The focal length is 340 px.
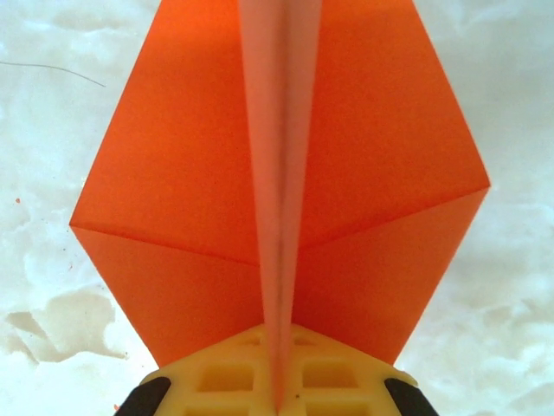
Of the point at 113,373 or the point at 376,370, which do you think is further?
the point at 113,373

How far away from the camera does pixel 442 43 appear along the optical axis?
0.344ft

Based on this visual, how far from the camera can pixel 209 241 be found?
0.306 feet

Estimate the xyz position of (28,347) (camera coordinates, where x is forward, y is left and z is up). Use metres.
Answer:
(0.124, 0.092, -0.050)

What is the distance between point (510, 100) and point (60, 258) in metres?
0.159

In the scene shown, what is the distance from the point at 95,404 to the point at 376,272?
0.117 metres

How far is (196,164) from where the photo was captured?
93 millimetres

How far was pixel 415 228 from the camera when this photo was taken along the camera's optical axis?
0.292 feet

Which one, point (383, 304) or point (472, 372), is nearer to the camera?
point (383, 304)

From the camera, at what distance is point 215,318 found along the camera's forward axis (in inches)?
3.78

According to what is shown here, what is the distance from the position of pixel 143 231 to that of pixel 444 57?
105 millimetres

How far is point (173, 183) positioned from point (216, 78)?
0.102ft

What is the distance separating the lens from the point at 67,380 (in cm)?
12.6

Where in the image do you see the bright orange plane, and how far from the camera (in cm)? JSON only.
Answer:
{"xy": [173, 173], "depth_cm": 9.3}

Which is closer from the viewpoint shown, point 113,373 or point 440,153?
point 440,153

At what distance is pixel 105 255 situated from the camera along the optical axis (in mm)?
95

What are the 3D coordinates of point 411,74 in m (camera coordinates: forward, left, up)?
(0.091, -0.036, 0.037)

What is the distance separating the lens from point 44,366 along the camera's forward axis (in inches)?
4.93
